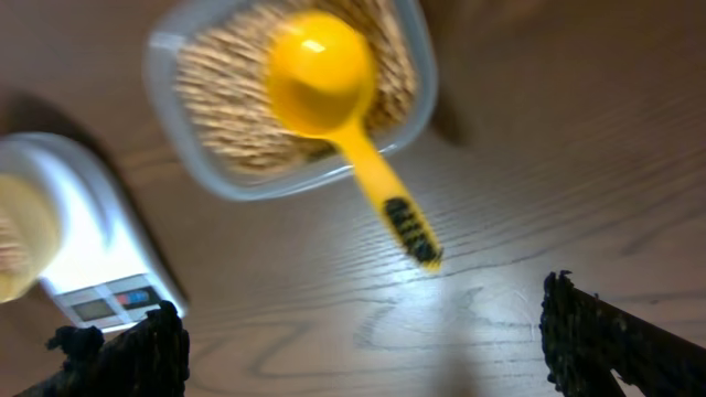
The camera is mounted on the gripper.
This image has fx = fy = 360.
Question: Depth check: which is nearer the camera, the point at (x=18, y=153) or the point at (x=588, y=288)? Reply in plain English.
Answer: In this photo, of the point at (x=18, y=153) and the point at (x=588, y=288), the one closer to the camera is the point at (x=588, y=288).

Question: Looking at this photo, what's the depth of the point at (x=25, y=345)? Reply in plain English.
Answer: In this image, the depth of the point at (x=25, y=345) is roughly 48.2 cm.

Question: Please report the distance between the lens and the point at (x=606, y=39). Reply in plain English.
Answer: In camera coordinates, the point at (x=606, y=39) has a depth of 21.3 cm.

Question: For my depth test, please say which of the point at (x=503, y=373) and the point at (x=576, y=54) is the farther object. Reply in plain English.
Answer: Of the pair the point at (x=503, y=373) and the point at (x=576, y=54), the one farther out is the point at (x=503, y=373).

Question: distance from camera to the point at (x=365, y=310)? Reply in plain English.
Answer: The camera depth at the point at (x=365, y=310) is 32.5 cm.

